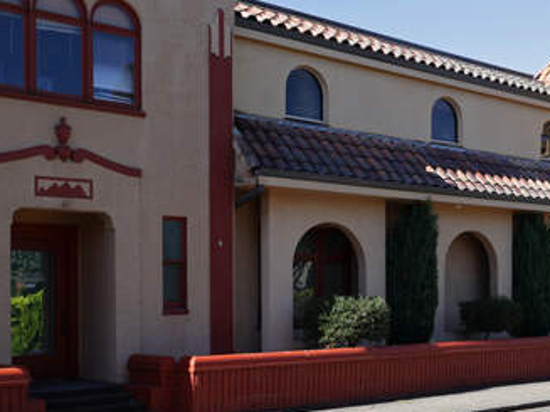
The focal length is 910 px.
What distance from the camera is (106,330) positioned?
13275 mm

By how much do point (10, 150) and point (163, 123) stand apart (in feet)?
7.67

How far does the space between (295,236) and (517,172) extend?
6.45 m

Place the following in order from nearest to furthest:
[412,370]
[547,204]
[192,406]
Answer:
1. [192,406]
2. [412,370]
3. [547,204]

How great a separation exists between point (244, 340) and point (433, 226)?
3.95 m

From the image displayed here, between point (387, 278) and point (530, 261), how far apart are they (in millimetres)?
3896

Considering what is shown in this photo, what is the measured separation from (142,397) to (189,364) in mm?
881

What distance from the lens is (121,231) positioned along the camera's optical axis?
1315 centimetres

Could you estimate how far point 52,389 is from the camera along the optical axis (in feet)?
41.3

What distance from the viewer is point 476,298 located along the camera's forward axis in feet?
60.9

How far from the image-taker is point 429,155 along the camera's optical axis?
1749 cm

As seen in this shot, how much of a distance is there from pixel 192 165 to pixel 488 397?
5944 mm

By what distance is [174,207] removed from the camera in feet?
45.2

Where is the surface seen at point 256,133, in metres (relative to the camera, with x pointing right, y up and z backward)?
(-0.29, 1.17, -14.86)

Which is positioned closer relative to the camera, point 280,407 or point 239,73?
point 280,407

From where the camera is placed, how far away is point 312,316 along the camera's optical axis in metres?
14.5

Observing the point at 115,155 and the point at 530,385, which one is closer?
the point at 115,155

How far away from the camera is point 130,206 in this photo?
13267mm

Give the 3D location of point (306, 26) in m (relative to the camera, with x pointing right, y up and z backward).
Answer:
(0.58, 3.27, -16.51)

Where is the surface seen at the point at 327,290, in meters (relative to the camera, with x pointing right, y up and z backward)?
(0.95, -1.51, -16.40)

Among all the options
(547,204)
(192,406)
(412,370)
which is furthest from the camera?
(547,204)

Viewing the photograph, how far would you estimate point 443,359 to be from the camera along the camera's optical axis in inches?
593

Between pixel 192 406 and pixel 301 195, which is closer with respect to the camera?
pixel 192 406
